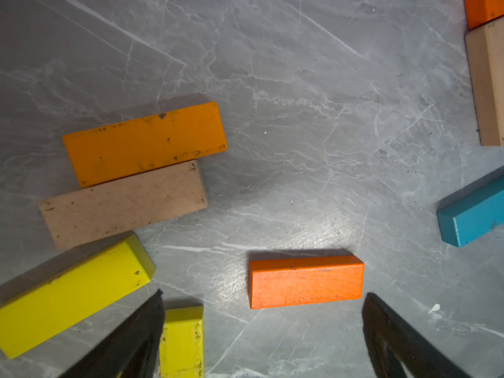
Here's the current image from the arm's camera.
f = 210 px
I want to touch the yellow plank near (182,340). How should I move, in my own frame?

6 centimeters to the left, 6 centimeters down and 2 centimeters forward.

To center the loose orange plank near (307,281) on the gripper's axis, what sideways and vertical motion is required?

To center the loose orange plank near (307,281) on the tool axis, the gripper moves 3 centimeters to the right and 4 centimeters down.

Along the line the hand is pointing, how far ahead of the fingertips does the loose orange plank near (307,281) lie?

The loose orange plank near (307,281) is 5 centimeters ahead.

